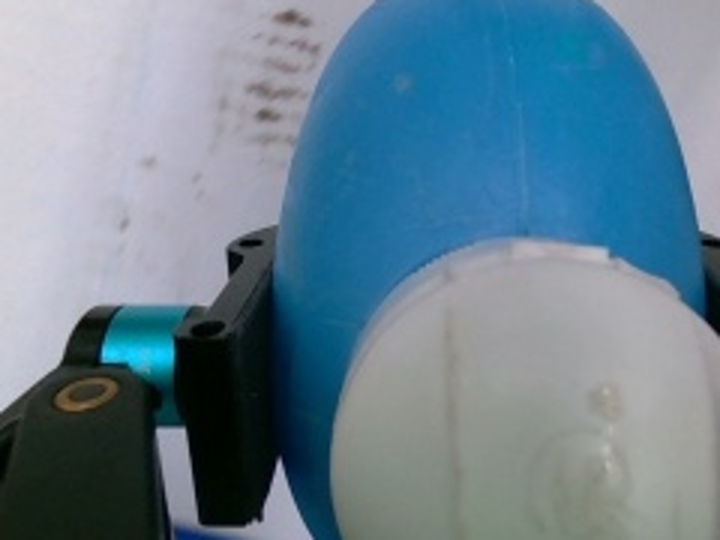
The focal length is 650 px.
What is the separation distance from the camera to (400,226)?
0.077 m

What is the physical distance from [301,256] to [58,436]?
3.4 cm

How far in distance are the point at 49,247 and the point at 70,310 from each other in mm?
32

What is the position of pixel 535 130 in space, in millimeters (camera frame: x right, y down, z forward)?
(21, -17, 76)

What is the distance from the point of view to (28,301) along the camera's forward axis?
0.331 m

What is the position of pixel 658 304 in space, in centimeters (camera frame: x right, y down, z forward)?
(2.8, 0.3, 5.8)

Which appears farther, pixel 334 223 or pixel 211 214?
pixel 211 214

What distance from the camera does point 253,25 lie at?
0.994 ft

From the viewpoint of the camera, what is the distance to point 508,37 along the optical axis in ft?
0.270

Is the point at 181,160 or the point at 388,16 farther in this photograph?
the point at 181,160

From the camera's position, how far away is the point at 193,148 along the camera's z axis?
31.4cm

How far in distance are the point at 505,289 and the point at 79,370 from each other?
0.168ft

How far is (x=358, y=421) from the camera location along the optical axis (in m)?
0.061

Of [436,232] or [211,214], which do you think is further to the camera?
[211,214]

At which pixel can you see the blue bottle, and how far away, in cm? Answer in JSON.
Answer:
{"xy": [487, 199], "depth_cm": 7.4}

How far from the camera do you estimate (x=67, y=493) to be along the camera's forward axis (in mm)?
60

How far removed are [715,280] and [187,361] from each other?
0.236 feet

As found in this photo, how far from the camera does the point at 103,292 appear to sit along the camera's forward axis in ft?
1.077
